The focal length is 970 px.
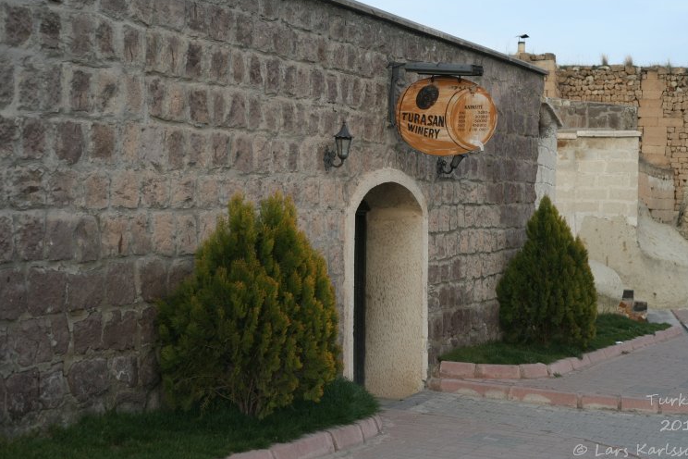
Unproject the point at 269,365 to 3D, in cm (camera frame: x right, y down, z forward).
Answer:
(-52, 96, 681)

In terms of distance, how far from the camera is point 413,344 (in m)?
10.2

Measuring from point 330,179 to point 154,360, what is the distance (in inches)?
98.6

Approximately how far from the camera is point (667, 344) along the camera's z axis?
13.3 metres

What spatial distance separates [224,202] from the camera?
24.6 ft

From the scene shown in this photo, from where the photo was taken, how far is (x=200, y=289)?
684cm

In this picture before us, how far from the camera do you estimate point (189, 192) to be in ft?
23.6

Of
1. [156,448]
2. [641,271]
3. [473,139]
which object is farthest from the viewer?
[641,271]

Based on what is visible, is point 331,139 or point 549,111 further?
point 549,111

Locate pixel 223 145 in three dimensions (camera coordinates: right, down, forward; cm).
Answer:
(-93, -65, 748)

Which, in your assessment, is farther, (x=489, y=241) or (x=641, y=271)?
(x=641, y=271)

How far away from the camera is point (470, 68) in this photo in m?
9.45

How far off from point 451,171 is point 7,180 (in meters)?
5.64

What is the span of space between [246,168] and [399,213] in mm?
2851

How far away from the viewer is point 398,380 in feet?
33.4

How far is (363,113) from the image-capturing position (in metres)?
9.15

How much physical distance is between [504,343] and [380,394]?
220 centimetres

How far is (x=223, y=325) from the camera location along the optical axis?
6.76 m

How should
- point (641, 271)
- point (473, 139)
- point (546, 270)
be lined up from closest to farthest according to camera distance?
point (473, 139), point (546, 270), point (641, 271)

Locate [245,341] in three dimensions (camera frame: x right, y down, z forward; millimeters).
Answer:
(-684, 774, 6741)

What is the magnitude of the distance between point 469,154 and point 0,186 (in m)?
6.29

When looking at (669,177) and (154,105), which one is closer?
(154,105)

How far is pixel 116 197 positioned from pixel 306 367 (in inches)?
71.8
